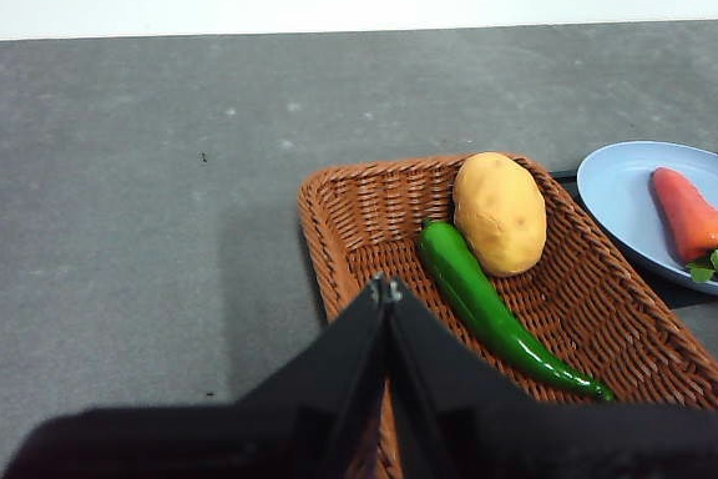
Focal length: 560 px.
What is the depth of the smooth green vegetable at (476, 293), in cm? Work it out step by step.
Physical span ≈ 13.5 cm
Opposite edges: (421, 235), (568, 389)
Span in the image = √((568 - 421)² + (389 - 235)²) = 213 px
Depth = focal length × physical span / span in the image = 560 × 13.5 / 213 = 35.5 cm
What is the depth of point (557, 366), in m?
0.33
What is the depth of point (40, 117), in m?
0.55
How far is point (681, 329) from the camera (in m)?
0.32
